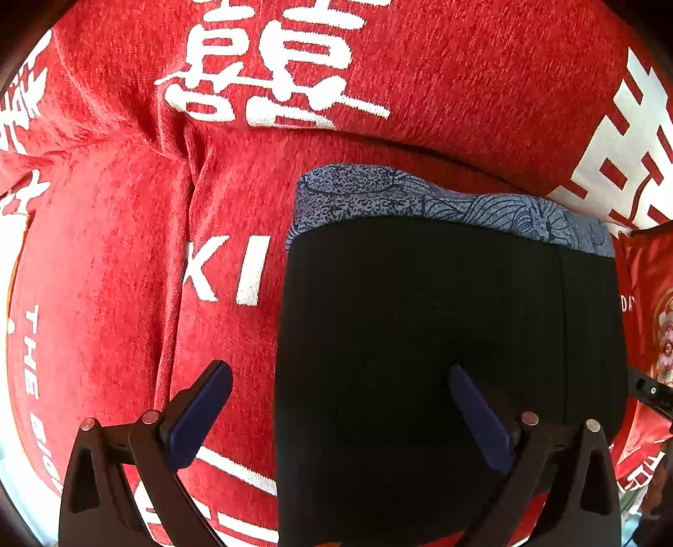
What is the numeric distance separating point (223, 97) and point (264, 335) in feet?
0.60

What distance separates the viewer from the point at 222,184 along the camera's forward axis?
7.71 inches

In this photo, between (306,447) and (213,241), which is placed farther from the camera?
(213,241)

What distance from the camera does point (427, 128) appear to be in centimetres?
15.4

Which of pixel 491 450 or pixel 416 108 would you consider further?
pixel 416 108

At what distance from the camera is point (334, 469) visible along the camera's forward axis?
102 mm

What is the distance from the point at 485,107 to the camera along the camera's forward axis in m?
0.13

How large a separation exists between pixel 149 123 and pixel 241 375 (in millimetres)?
240

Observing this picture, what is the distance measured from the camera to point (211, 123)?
0.17 metres

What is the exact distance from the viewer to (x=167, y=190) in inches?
7.44

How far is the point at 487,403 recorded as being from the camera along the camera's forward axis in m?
0.07

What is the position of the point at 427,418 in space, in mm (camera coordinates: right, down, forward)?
(43, 64, 108)

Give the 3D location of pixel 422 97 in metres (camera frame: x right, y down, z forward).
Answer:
(0.058, -0.130, 0.134)

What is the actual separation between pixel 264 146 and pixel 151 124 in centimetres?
12.0

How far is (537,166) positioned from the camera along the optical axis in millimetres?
158

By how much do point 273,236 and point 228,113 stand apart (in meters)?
0.11

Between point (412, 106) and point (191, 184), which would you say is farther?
point (191, 184)

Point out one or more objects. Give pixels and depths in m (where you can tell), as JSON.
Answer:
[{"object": "blue patterned waistband", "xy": [421, 202], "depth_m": 0.131}, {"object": "backrest", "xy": [379, 63]}, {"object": "black pants", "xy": [446, 320], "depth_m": 0.122}, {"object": "cover", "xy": [185, 202], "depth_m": 0.193}]
